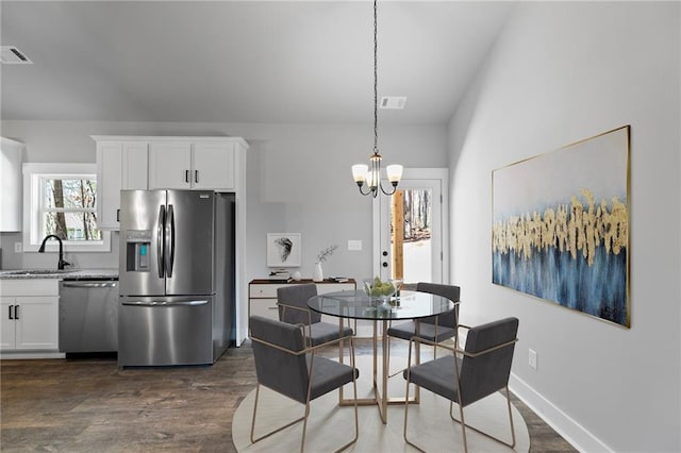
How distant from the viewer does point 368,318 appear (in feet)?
7.06

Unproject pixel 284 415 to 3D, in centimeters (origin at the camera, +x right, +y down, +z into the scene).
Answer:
(-40, 135, 258)

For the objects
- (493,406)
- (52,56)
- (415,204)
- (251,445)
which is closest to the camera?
(251,445)

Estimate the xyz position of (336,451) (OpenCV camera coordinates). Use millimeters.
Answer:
(-22, 1329, 2133)

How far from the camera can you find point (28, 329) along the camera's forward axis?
371 cm

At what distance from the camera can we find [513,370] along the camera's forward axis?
3.05 metres

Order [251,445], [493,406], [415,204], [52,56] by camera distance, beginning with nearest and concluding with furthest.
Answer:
1. [251,445]
2. [493,406]
3. [52,56]
4. [415,204]

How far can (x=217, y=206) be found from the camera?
378cm

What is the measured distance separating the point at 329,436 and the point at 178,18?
3.48m

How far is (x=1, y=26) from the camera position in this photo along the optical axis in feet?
10.3

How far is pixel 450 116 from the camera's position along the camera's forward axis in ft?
14.5

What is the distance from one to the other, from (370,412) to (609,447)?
1.41 m

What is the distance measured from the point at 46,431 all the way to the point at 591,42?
4277mm

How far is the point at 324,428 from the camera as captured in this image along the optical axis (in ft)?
7.88

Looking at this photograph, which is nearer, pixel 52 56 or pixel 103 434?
pixel 103 434

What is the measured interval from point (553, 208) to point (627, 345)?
3.10 ft

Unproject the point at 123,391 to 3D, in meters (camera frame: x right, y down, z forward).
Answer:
(-1.81, 1.38, 3.02)

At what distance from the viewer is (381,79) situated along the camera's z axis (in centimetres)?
380

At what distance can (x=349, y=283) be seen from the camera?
13.8 ft

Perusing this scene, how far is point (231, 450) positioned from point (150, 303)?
1.87 meters

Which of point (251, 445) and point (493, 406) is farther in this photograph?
point (493, 406)

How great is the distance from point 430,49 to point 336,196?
1.96 metres

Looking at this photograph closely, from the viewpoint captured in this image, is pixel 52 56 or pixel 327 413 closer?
pixel 327 413
